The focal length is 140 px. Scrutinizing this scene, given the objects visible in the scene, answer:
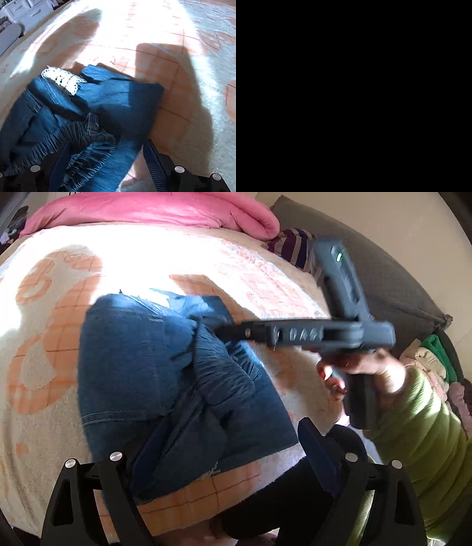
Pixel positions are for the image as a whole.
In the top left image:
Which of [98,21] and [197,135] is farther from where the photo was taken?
[98,21]

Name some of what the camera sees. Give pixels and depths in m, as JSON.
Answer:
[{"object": "gathered waistband", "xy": [84, 144], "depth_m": 0.112}]

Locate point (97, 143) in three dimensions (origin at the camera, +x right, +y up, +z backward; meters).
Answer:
(-0.018, -0.041, -0.113)

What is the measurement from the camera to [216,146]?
0.104 metres

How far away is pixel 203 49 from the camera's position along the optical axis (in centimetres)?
18.7

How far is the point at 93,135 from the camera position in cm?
11.4

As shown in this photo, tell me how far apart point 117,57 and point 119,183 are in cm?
18.5

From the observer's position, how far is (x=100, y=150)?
115 millimetres

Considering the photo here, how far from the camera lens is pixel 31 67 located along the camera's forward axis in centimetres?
30.0

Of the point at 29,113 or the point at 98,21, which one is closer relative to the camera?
the point at 29,113

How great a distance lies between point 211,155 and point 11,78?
18.64 inches

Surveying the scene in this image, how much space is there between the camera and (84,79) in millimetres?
183

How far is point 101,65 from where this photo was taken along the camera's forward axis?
22.1 centimetres

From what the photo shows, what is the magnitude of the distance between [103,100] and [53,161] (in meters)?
0.089

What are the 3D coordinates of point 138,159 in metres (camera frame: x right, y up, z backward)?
(0.020, -0.060, -0.121)

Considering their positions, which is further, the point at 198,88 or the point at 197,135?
the point at 198,88

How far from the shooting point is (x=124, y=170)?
0.111 meters

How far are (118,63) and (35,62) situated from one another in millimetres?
240
